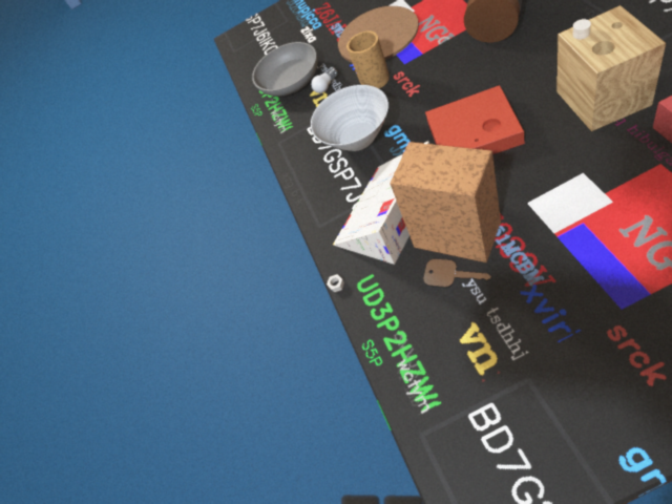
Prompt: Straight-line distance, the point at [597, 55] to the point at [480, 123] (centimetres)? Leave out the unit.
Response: 11

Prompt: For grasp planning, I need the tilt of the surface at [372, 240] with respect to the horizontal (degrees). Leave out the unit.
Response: 90

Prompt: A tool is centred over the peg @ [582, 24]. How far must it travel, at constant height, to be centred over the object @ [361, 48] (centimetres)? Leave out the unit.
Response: 22

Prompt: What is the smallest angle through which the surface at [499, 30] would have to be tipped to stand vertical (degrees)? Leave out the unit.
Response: 0

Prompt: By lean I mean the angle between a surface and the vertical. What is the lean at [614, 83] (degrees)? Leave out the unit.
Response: 0

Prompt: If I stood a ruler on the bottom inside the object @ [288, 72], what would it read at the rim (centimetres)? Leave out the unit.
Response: 2

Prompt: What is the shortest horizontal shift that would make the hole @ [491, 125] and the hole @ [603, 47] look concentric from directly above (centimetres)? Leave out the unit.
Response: 10

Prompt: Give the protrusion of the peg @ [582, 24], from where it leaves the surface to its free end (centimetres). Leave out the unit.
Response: 1

